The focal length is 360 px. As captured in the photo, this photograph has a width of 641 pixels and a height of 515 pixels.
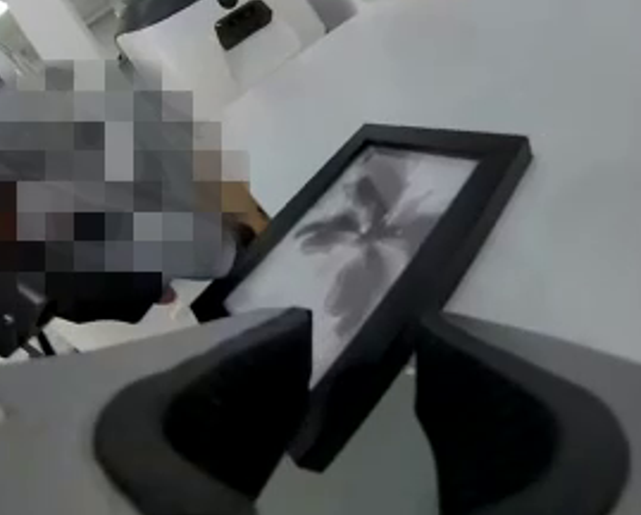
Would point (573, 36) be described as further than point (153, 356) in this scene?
Yes

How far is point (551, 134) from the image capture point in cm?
15.4

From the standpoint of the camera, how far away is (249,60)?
845mm

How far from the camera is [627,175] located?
11.8 centimetres

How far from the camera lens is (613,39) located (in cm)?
15.7

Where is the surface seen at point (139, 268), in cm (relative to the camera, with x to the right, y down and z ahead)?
(-8.0, 0.8, 15.9)

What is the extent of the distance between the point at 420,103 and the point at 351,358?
189mm

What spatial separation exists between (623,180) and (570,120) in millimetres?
51

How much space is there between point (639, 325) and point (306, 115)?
31.6cm

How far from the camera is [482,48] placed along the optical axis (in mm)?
238

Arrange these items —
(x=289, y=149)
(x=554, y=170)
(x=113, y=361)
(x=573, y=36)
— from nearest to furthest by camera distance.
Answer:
1. (x=113, y=361)
2. (x=554, y=170)
3. (x=573, y=36)
4. (x=289, y=149)

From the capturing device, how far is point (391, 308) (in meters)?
0.138

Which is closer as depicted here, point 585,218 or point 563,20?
point 585,218

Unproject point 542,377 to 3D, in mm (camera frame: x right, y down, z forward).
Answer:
(46, 28, 71)

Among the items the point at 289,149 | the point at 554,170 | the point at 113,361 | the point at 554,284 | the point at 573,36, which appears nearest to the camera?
the point at 113,361

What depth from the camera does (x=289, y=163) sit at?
0.283m

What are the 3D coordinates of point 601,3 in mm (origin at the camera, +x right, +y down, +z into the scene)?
(226, -186, 183)

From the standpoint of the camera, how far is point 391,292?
142 mm

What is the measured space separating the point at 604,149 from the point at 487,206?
66 millimetres

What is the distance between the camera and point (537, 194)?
14.2 cm

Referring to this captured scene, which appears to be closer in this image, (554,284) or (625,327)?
(625,327)

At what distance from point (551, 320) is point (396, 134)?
0.132 m

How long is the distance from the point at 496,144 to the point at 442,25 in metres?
0.248
